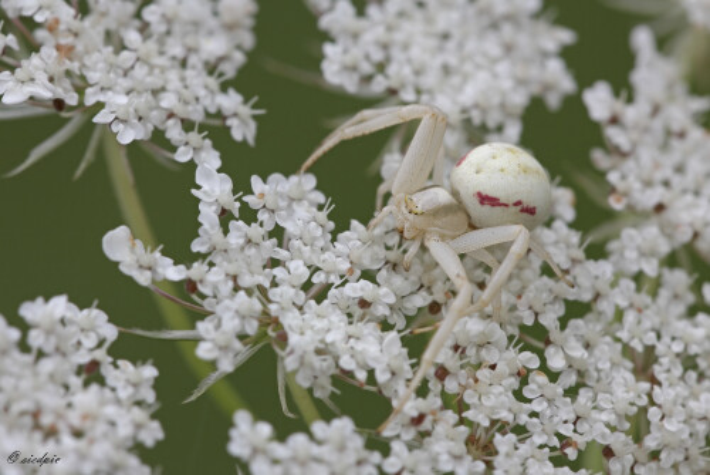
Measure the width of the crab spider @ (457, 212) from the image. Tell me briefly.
The breadth of the crab spider @ (457, 212) is about 1.4 cm.
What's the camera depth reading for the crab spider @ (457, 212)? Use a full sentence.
The camera's distance to the crab spider @ (457, 212) comes out to 9.6 cm.
